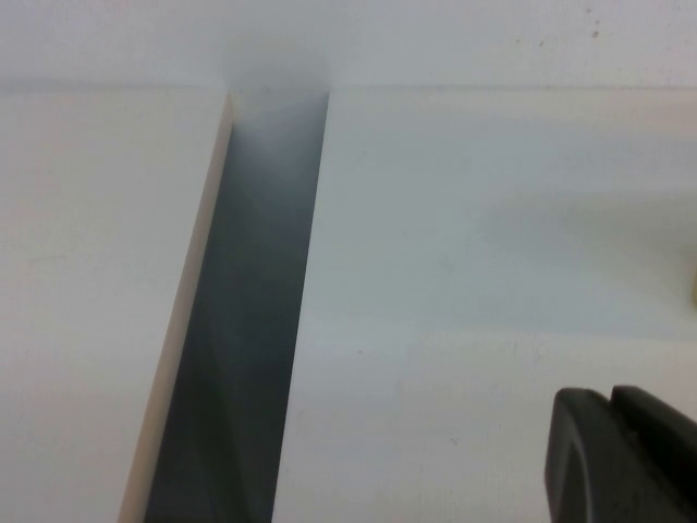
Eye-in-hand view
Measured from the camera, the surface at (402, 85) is 60.3 centimetres away.
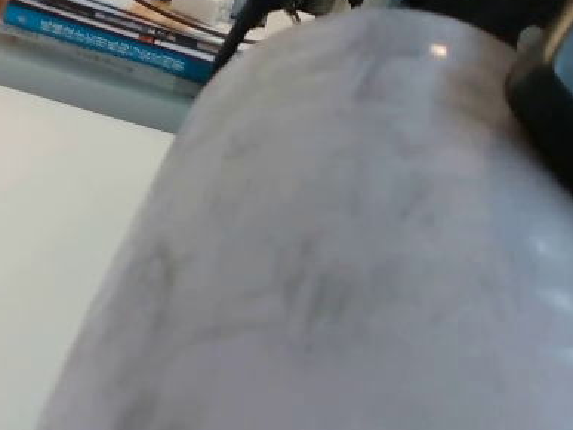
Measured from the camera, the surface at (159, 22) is 91.1 centimetres away.
